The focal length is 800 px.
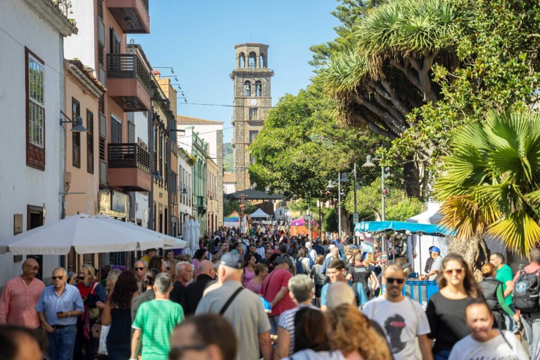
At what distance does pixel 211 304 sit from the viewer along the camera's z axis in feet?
21.3

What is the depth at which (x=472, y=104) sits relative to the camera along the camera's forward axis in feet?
58.5

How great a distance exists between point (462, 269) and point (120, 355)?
3728 millimetres

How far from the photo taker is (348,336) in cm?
496

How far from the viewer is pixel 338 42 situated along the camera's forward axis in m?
40.9

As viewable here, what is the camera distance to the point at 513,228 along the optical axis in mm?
12766

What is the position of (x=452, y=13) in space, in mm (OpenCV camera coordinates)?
(5245, -4768, 22859)

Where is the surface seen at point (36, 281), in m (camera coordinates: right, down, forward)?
(-3.08, 1.34, 10.48)

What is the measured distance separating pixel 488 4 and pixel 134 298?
11.4m

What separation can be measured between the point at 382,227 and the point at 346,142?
21005 millimetres

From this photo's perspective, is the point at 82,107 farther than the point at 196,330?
Yes

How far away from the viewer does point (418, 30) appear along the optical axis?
22.9 metres

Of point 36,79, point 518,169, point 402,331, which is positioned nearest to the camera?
point 402,331

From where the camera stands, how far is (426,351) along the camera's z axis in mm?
6324

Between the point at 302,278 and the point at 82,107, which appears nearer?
the point at 302,278

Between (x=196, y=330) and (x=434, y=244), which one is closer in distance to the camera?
(x=196, y=330)

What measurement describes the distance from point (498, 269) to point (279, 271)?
3.11m

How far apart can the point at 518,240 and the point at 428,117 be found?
22.4 feet

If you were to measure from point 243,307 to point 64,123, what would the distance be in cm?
1398

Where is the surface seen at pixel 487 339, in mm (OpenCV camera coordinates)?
(1522, 1117, 5586)

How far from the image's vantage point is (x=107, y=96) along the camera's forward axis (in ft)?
82.7

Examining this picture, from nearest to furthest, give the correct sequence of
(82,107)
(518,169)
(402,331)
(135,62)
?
(402,331) < (518,169) < (82,107) < (135,62)

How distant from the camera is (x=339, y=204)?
4400 cm
